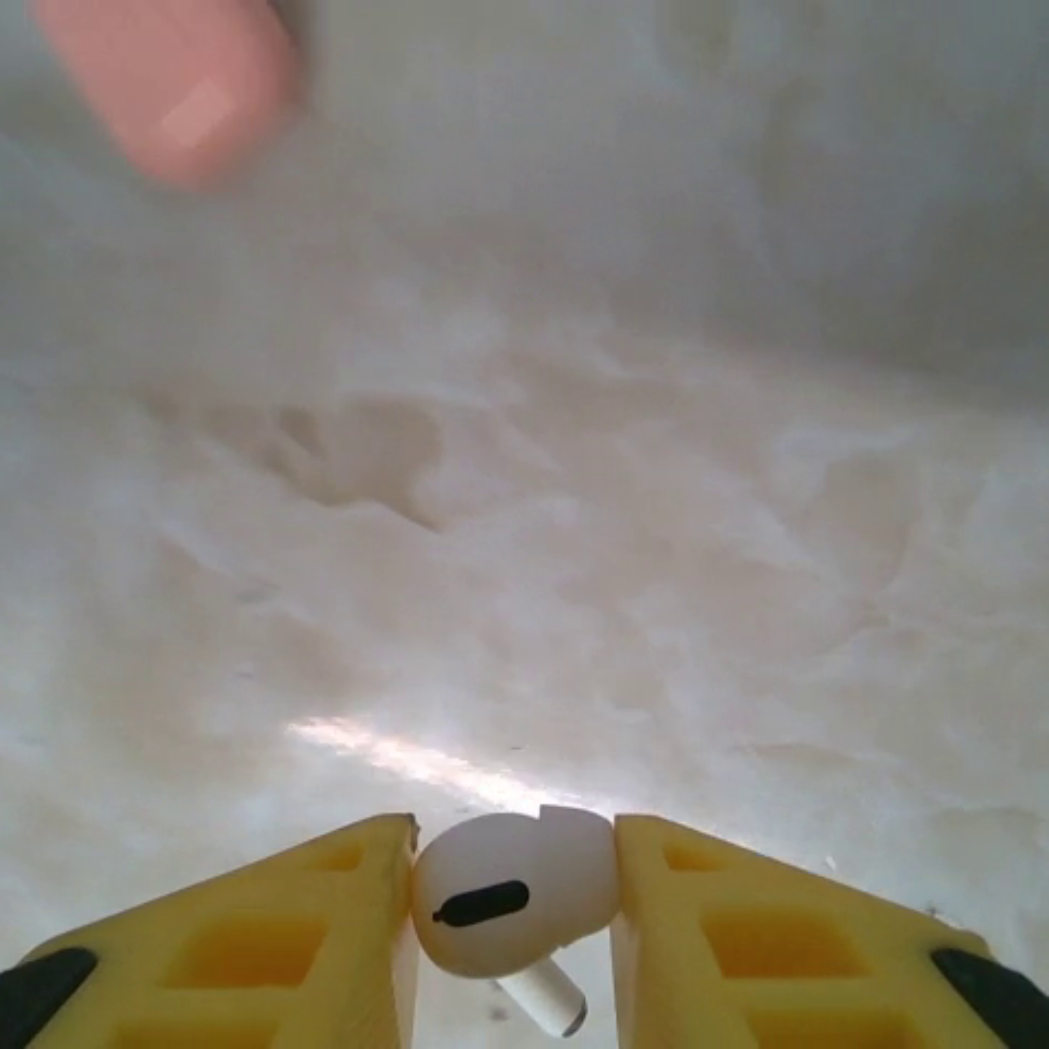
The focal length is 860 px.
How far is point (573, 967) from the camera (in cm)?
20.0
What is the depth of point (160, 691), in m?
0.22
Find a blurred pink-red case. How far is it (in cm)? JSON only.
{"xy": [173, 77], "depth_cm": 17.0}
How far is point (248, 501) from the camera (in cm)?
20.3
